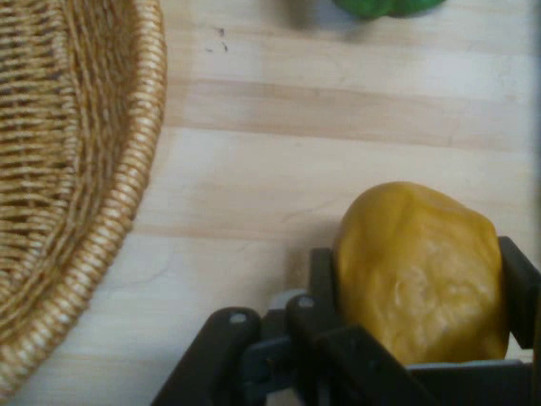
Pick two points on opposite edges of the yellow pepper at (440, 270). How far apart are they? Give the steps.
True span ≈ 4.5 cm
Endpoints: (337, 279), (501, 266)
Span in the image = sqrt((501 - 337)^2 + (279 - 266)^2) = 165 px
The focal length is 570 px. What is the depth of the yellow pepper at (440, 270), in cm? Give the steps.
Depth = focal length * true span / span in the image = 570 * 4.5 / 165 = 15.5 cm
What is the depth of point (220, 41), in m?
0.259
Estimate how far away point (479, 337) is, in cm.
14.9
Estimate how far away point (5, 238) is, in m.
0.228
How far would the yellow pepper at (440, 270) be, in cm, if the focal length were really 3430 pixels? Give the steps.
Depth = focal length * true span / span in the image = 3430 * 4.5 / 165 = 93.5 cm
